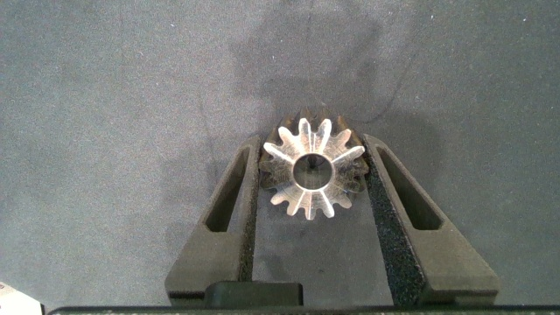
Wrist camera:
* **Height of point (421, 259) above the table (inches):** 2.6
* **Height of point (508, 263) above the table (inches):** 0.0
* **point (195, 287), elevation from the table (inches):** 3.1
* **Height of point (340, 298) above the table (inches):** 0.0
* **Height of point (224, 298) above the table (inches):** 3.2
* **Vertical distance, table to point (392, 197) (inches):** 1.8
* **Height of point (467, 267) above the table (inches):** 2.7
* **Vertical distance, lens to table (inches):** 4.9
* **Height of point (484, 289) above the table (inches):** 2.9
